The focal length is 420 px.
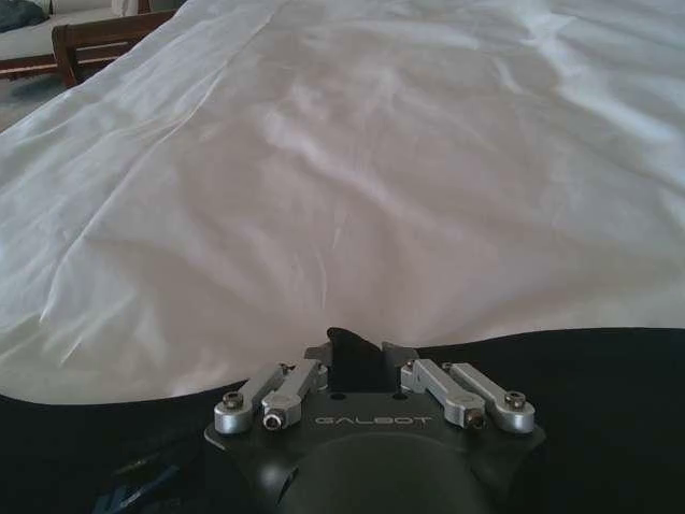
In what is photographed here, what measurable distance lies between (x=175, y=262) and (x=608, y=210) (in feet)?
0.924

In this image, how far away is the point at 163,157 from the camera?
361mm

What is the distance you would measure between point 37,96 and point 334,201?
338.5cm

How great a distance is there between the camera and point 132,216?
30.1 cm

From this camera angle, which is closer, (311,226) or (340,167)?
(311,226)

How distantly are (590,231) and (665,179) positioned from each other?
3.10 inches

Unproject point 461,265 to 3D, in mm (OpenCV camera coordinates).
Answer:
(71, 5, 253)

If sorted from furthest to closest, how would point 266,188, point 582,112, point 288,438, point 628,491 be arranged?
point 582,112 > point 266,188 > point 628,491 > point 288,438

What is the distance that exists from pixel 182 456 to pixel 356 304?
11.5 cm

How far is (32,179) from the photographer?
0.388 meters

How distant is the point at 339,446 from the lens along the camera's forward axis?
107 mm

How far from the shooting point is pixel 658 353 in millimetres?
188

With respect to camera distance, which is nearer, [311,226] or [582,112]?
[311,226]

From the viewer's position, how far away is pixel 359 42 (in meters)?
0.577

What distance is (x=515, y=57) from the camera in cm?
45.8

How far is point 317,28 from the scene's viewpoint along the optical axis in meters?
0.660

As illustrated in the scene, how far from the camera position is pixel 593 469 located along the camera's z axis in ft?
0.525

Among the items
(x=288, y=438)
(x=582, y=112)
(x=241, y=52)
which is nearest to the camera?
(x=288, y=438)

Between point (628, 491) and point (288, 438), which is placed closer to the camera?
point (288, 438)

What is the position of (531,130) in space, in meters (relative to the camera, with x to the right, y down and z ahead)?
(0.152, -0.101, 0.339)

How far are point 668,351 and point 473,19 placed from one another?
53.3 cm

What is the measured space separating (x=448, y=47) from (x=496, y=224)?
32.8 cm

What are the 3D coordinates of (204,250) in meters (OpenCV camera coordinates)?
(-0.092, -0.005, 0.281)
